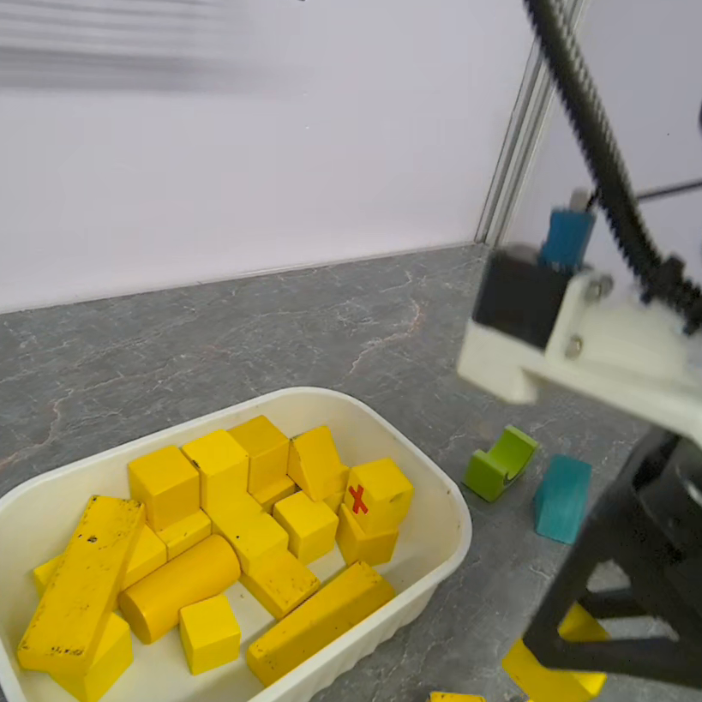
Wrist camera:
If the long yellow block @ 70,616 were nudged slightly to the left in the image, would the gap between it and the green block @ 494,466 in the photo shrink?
No.
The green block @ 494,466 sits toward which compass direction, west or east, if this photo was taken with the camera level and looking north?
East.
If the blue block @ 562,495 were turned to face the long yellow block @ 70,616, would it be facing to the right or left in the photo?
Left.
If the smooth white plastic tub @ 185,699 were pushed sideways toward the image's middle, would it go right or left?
Right.
